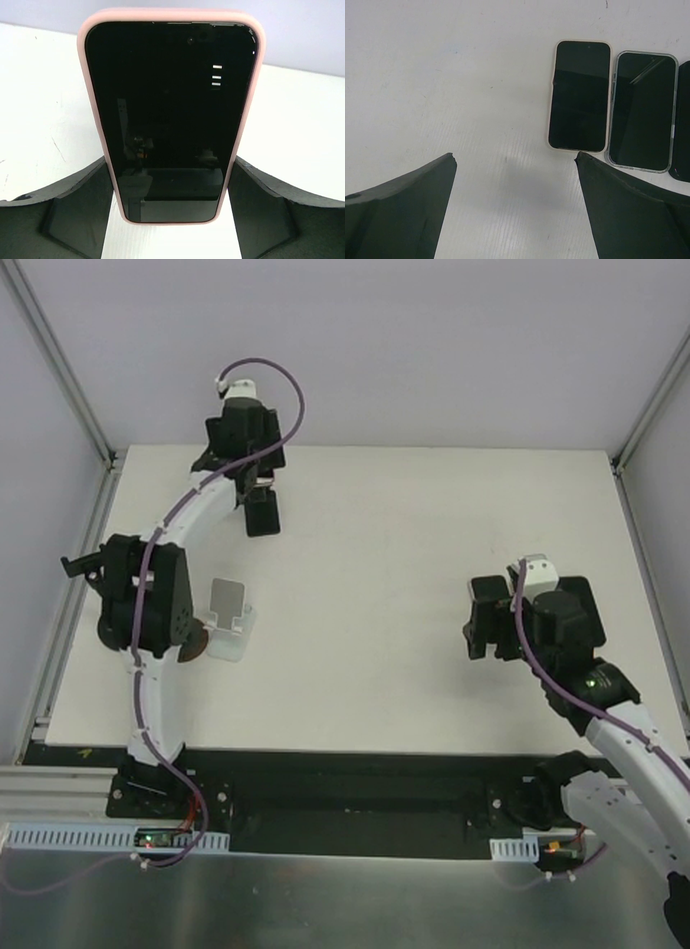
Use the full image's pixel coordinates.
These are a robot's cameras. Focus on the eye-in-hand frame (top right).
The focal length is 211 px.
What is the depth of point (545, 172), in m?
0.267
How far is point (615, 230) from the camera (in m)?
0.091
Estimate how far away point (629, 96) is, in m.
0.264
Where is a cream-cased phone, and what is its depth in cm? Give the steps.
Location: (580, 96)
Edges: (576, 150), (584, 42)
Span in the image = sqrt((584 - 576)^2 + (150 - 42)^2) = 108 px
Real span ≈ 14.6 cm
Depth = focal length * real span / span in the image = 211 * 14.6 / 108 = 28.5 cm
